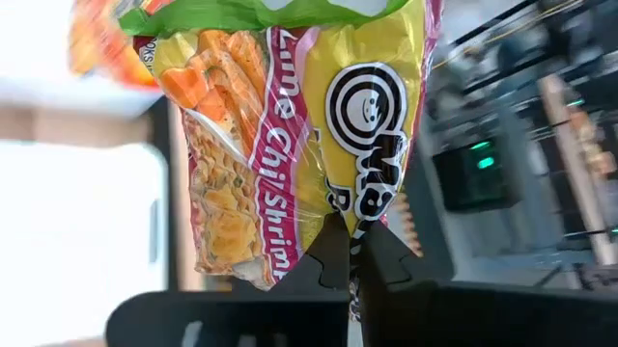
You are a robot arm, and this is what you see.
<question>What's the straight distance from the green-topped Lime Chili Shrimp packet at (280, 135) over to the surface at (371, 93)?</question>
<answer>3.3 centimetres</answer>
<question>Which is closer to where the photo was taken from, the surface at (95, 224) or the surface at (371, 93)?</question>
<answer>The surface at (371, 93)</answer>
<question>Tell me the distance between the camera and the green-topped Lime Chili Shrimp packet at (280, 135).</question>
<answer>10.1 centimetres</answer>
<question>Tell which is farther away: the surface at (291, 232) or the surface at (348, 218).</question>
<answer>The surface at (291, 232)</answer>
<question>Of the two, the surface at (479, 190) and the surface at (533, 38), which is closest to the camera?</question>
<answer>The surface at (479, 190)</answer>
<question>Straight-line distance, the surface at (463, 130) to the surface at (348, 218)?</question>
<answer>288.8 centimetres</answer>
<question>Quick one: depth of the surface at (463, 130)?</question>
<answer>265.1 centimetres</answer>
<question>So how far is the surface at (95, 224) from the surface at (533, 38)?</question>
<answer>328.5 centimetres</answer>
